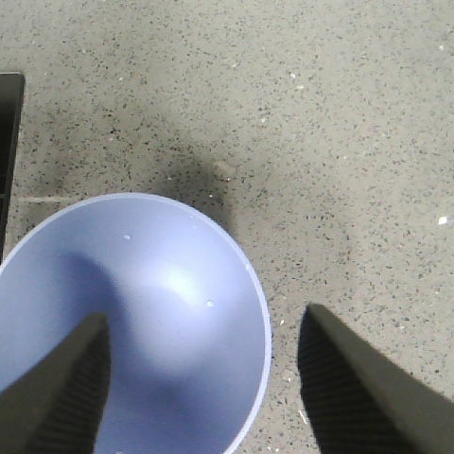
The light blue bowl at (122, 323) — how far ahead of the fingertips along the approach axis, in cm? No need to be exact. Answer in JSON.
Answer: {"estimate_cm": 15}
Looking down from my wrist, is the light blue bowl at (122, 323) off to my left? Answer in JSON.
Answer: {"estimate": true}
